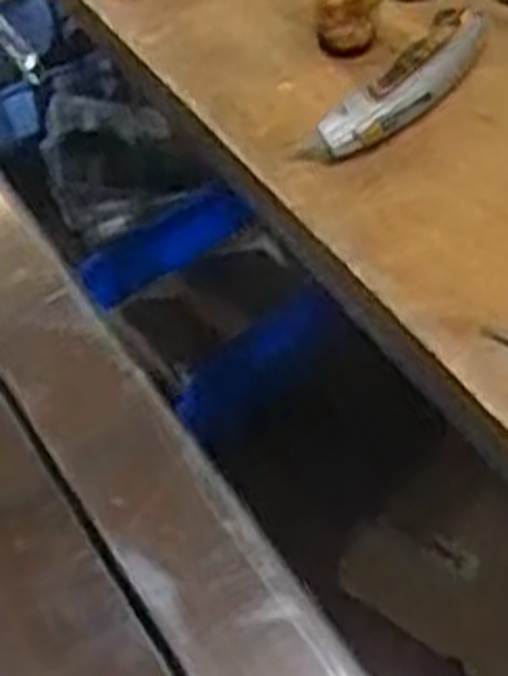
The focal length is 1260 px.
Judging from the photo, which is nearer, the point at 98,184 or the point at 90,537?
the point at 90,537

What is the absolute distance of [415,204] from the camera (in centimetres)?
71.8

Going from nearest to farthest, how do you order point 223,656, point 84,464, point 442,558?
point 223,656 < point 84,464 < point 442,558

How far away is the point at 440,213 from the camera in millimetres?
712

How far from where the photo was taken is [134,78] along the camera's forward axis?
4.967ft

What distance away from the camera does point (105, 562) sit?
0.622 metres

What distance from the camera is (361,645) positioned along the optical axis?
116.7cm

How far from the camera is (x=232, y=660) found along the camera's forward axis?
58.6cm

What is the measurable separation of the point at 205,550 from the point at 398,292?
0.179 m

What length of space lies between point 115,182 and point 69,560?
41.37 inches

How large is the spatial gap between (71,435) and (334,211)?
193 millimetres

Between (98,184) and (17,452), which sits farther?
(98,184)

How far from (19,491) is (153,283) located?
722 mm

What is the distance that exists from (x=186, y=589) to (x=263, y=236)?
83.6cm

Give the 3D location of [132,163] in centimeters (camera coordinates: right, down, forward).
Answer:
(-15.6, -22.5, 161.6)

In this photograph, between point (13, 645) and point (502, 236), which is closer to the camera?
point (13, 645)

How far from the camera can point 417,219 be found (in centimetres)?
71.3

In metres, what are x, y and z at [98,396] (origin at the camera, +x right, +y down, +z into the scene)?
(-0.083, 0.031, 0.682)

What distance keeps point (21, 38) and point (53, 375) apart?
1137 millimetres

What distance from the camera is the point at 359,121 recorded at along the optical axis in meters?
0.759

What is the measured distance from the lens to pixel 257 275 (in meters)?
1.392

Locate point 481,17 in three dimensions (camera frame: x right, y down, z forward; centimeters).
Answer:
(15.0, -21.1, 81.9)

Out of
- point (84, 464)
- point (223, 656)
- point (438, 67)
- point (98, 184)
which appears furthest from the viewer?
point (98, 184)
